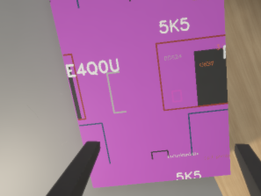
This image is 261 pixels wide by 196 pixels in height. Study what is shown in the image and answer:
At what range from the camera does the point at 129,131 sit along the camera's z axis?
25.6cm

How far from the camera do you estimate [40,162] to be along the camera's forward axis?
0.310 m

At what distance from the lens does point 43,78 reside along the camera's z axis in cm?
28.2

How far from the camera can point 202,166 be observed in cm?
26.0

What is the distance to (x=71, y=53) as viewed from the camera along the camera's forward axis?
0.785ft

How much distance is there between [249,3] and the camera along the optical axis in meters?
0.245

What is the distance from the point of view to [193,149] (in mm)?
256

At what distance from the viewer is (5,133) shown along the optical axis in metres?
0.303
